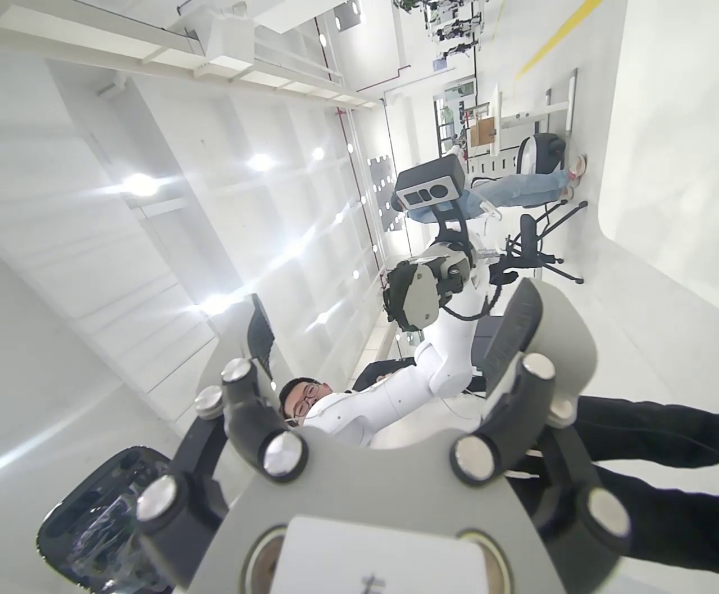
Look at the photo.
distance from camera to the point at (269,113) (m) ... 5.4
closest to lens, the point at (672,153) or the point at (137,190) ... point at (672,153)
the point at (674,88) camera distance (m) ... 0.3
front-most of the point at (579,75), the point at (303,242) ... point at (579,75)
range the point at (674,88) to the point at (303,242) (m) ... 6.0
